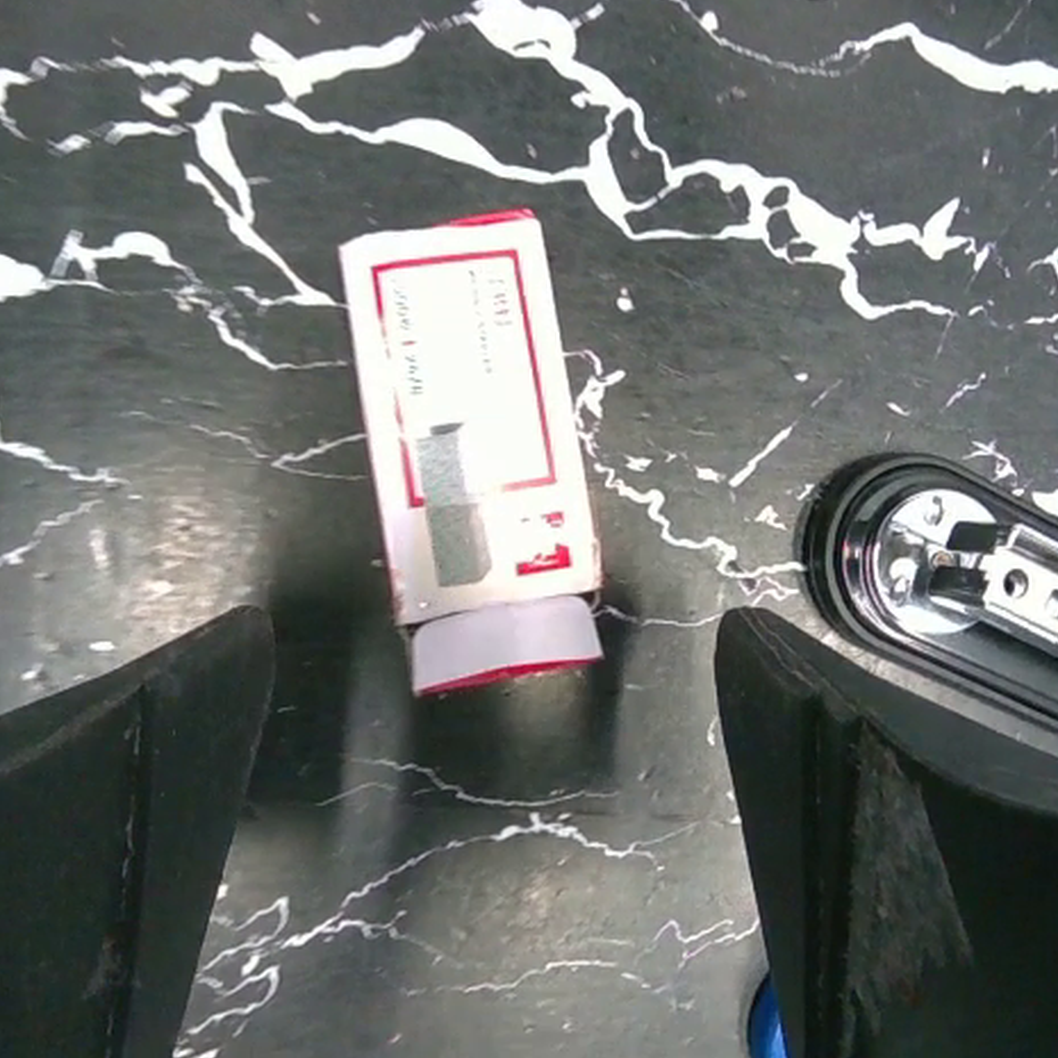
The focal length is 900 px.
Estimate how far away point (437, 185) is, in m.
0.174
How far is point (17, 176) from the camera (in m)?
0.164
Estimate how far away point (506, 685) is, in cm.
17.5
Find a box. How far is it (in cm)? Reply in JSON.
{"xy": [478, 467], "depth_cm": 15.8}
